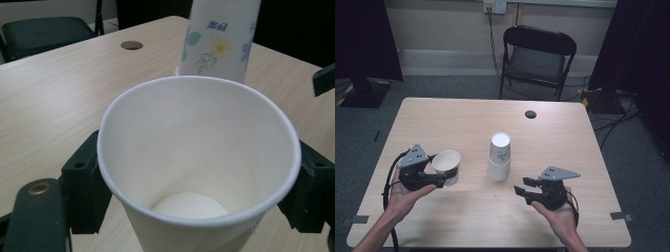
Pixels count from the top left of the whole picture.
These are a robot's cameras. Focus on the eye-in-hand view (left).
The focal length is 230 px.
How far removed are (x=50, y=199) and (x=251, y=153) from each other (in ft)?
0.24

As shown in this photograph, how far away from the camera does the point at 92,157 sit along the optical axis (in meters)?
0.07

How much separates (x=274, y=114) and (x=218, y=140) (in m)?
0.03

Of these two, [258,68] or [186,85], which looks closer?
[186,85]

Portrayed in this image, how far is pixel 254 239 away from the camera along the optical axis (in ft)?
0.71

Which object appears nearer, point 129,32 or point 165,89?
point 165,89

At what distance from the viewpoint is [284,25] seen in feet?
3.06

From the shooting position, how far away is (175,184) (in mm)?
127

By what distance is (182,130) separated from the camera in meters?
0.10

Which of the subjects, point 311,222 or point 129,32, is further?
point 129,32

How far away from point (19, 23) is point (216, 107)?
1343 millimetres

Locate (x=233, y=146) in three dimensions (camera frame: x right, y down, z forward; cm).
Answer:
(2.8, 0.9, 9.8)

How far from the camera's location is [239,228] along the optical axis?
5.7 centimetres

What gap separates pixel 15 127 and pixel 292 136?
1.081ft

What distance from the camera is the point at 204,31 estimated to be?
184 mm

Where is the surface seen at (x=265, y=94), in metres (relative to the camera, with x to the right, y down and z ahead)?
(0.174, -0.055, 0.404)

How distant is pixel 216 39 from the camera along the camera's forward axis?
0.602ft
